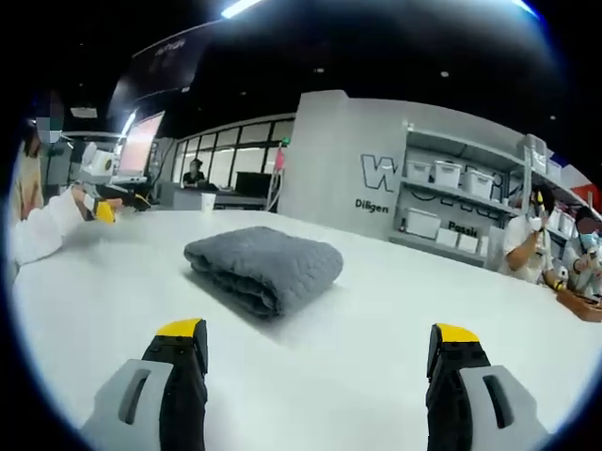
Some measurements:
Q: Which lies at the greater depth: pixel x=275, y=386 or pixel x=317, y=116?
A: pixel x=317, y=116
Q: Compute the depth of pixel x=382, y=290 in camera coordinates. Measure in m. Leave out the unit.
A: 0.34
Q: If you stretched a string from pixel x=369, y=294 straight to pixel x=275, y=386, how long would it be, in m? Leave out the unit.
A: 0.24
